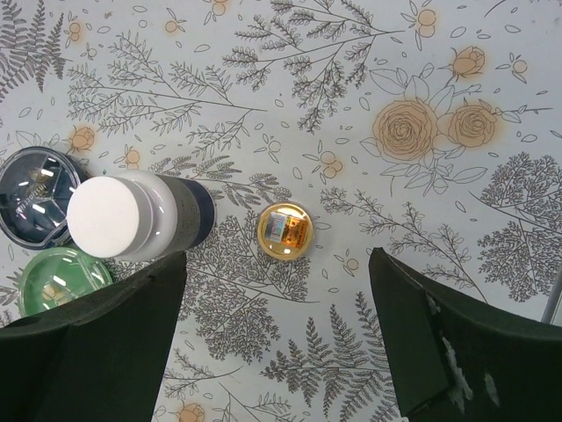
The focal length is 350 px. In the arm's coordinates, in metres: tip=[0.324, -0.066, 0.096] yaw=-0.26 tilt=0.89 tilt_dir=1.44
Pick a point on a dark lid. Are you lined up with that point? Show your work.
Dark lid: pixel (39, 178)
Where the gripper would land if lowered vertically: (296, 245)
Error right in the image ≈ -0.187 m
Error up in the image ≈ 0.046 m
Image right, in the arm's axes = (cos(yaw), sin(yaw)) = (cos(-0.26), sin(-0.26)) = (0.966, -0.257)
Image up, in the arm's axes = (-sin(yaw), cos(yaw)) = (0.257, 0.966)
Move = error right * image right + error up * image up = -0.187 * (0.966, -0.257) + 0.046 * (0.257, 0.966) = (-0.169, 0.092) m
Target = tip + move = (0.324, -0.066) + (-0.169, 0.092) = (0.155, 0.026) m
Distance to move = sqrt((-0.169)^2 + 0.092^2) = 0.192 m
Lined up (within 0.02 m)? 0.192 >= 0.02, so no
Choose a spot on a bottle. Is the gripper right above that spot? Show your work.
Bottle: pixel (135, 215)
Where the gripper would land if lowered vertically: (296, 245)
Error right in the image ≈ -0.066 m
Error up in the image ≈ 0.019 m
Image right, in the arm's axes = (cos(yaw), sin(yaw)) = (cos(-0.26), sin(-0.26)) = (0.966, -0.257)
Image up, in the arm's axes = (-sin(yaw), cos(yaw)) = (0.257, 0.966)
Move = error right * image right + error up * image up = -0.066 * (0.966, -0.257) + 0.019 * (0.257, 0.966) = (-0.059, 0.035) m
Target = tip + move = (0.324, -0.066) + (-0.059, 0.035) = (0.265, -0.031) m
Distance to move = sqrt((-0.059)^2 + 0.035^2) = 0.069 m
Lined up (within 0.02 m)? 0.069 >= 0.02, so no
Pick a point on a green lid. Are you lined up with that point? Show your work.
Green lid: pixel (61, 274)
Where the gripper would land if lowered vertically: (296, 245)
Error right in the image ≈ -0.175 m
Error up in the image ≈ -0.025 m
Image right, in the arm's axes = (cos(yaw), sin(yaw)) = (cos(-0.26), sin(-0.26)) = (0.966, -0.257)
Image up, in the arm's axes = (-sin(yaw), cos(yaw)) = (0.257, 0.966)
Move = error right * image right + error up * image up = -0.175 * (0.966, -0.257) + (-0.025) * (0.257, 0.966) = (-0.175, 0.021) m
Target = tip + move = (0.324, -0.066) + (-0.175, 0.021) = (0.149, -0.045) m
Distance to move = sqrt((-0.175)^2 + 0.021^2) = 0.176 m
Lined up (within 0.02 m)? 0.176 >= 0.02, so no
